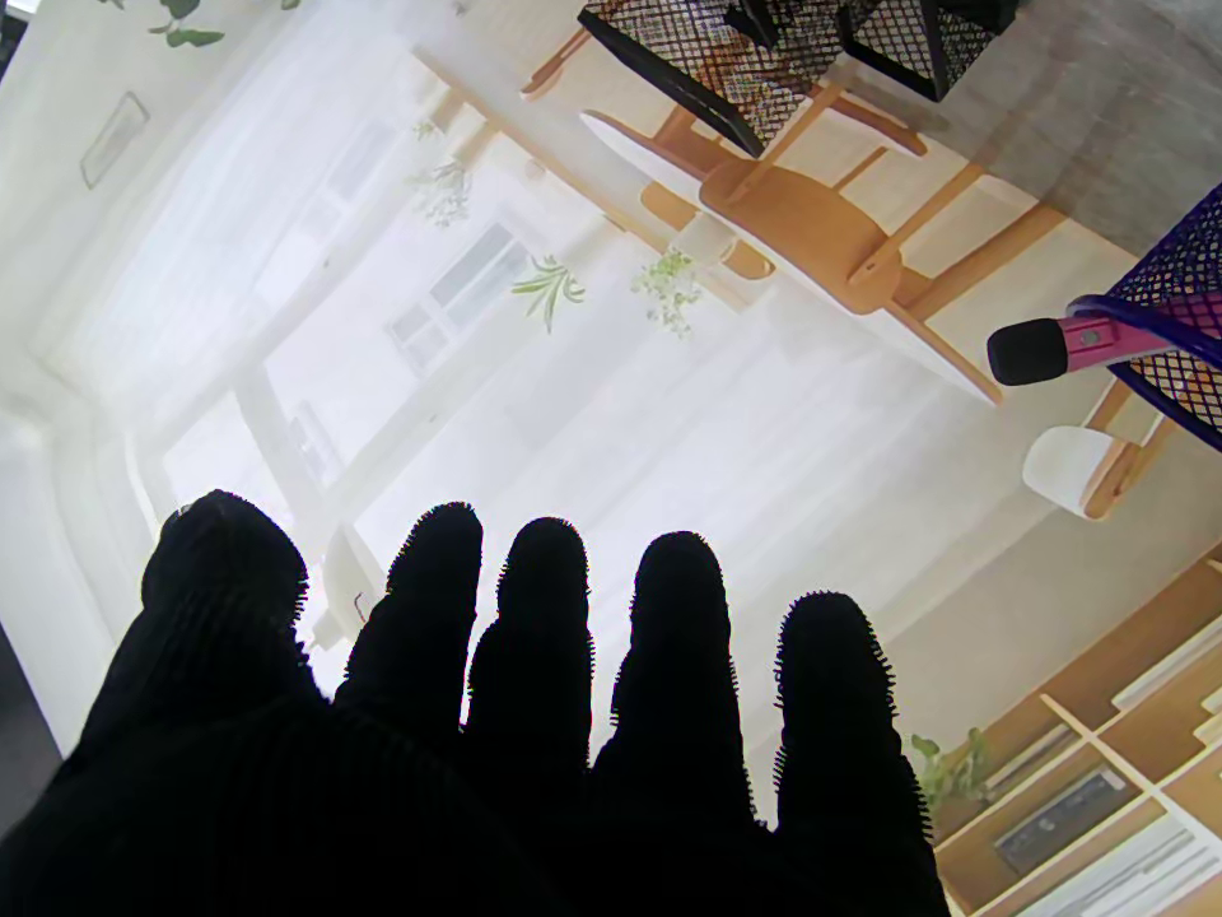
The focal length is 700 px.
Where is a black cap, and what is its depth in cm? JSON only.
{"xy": [1024, 345], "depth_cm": 18.7}
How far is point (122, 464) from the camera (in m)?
0.845
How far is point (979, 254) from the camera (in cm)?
44.7
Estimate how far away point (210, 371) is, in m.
0.812
